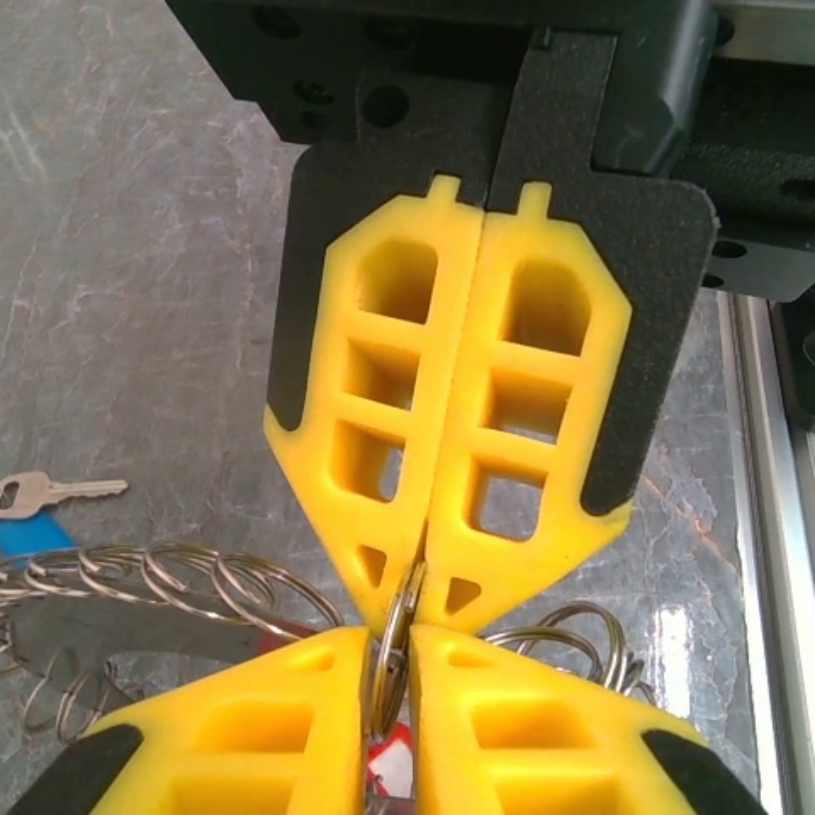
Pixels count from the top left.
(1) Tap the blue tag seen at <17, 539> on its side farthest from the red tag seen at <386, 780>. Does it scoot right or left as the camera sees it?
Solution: right
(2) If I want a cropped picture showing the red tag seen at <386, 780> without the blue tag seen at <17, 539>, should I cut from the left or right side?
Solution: left
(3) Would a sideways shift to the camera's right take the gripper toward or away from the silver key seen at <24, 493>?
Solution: away from
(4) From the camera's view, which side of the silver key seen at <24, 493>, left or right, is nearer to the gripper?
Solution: right
